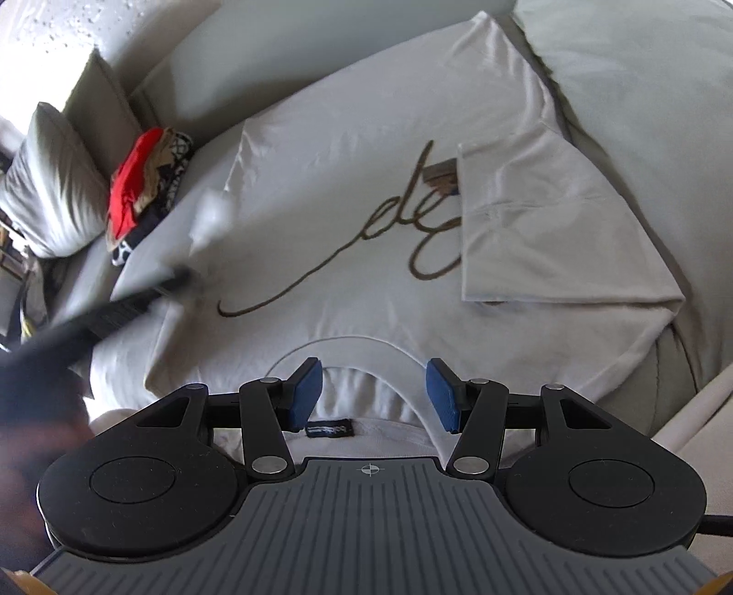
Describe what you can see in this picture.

A pale grey T-shirt with dark, script-like lettering lies partly folded on a grey sofa, with a gripper in the foreground, a blurry dark shape on the left, and cushions and a red, tan and black-and-white bundle of fabric behind.

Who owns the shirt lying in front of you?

I can't tell from the photo who owns the shirt.

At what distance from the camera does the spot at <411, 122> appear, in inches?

Roughly 12.8 inches.

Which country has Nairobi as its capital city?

Nairobi is the capital of Kenya.

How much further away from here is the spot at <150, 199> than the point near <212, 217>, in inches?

The gap is 4.2 inches.

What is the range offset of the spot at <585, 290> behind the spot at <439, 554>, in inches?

About 5.1 inches.

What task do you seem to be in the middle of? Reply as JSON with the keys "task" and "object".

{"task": "folding", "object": "T-shirt"}

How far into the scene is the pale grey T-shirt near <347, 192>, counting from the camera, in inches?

12.2 inches from the camera.

